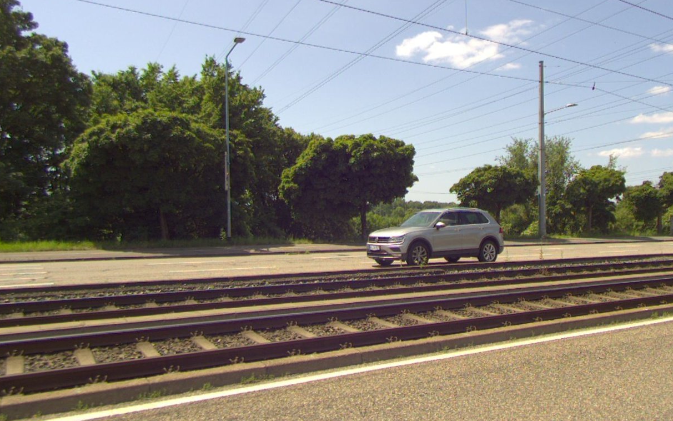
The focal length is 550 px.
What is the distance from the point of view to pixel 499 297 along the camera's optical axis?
9.85 meters

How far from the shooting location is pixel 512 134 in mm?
42018

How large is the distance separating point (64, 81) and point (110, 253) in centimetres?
1132

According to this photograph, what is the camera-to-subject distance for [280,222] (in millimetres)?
48503

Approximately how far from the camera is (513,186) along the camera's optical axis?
3372 centimetres

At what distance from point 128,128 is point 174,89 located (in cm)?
1950

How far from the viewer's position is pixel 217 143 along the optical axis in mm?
25565

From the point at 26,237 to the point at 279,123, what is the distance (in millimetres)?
24360

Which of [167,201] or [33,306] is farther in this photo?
[167,201]

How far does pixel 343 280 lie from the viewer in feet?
38.8

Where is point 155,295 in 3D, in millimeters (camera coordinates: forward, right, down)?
(9835, -3219, 1454)

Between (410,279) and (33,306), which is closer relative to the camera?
(33,306)

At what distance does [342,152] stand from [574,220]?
24.6 metres

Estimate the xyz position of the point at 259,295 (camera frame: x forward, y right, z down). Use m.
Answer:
(10.41, -1.45, 1.55)

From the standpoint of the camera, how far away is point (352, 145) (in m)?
27.2

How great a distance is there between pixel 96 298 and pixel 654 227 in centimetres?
4514

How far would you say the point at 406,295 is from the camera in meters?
9.61

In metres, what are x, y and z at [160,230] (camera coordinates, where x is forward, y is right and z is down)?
(25.75, -8.21, 0.91)

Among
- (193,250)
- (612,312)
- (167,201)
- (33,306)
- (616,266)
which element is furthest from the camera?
(167,201)

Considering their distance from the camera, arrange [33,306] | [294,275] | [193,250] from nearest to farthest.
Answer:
[33,306], [294,275], [193,250]

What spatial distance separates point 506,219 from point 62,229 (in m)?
18.9

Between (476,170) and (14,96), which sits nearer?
(14,96)

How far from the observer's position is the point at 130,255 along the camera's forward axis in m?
20.2
